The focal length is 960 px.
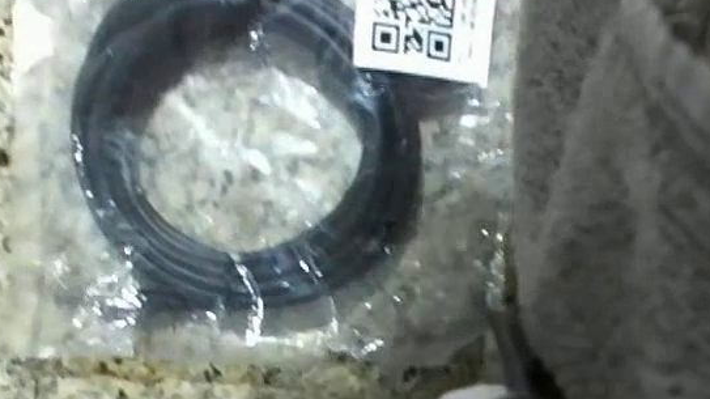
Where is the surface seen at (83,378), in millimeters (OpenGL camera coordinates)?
(-110, -73, -387)

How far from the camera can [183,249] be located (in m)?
0.370

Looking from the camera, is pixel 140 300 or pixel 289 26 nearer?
pixel 289 26

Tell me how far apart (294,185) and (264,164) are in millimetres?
14

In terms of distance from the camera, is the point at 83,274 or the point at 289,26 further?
the point at 83,274

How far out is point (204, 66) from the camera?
376mm

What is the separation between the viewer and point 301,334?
14.63 inches

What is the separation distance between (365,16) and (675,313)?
0.243 metres

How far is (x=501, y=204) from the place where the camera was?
366 millimetres

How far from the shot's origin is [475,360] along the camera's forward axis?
14.8 centimetres

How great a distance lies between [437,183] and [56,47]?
6.07 inches

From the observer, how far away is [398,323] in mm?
370

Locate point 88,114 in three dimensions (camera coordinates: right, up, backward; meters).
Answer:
(-0.098, 0.031, -0.363)

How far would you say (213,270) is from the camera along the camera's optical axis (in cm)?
36.6

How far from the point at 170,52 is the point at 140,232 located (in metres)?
0.068

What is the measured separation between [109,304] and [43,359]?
3.9 centimetres

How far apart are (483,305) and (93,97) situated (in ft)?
0.543

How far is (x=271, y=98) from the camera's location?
37.4 cm

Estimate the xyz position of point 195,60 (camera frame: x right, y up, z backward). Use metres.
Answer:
(-0.060, 0.052, -0.374)

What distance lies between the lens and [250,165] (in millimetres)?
376
